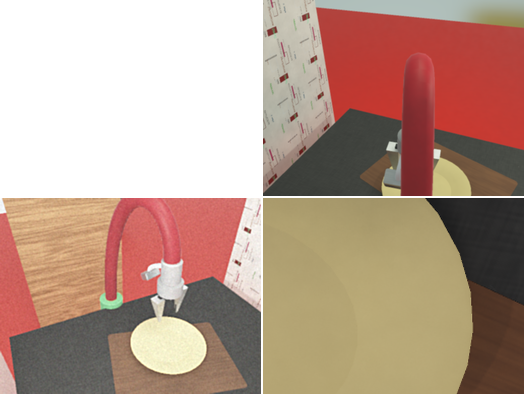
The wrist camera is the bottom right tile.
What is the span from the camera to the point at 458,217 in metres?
0.20

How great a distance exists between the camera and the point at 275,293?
7.80 inches

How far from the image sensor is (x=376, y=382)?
0.766ft

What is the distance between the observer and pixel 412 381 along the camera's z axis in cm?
23.1

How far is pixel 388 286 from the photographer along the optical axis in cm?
20.0

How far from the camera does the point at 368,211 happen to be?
175 millimetres
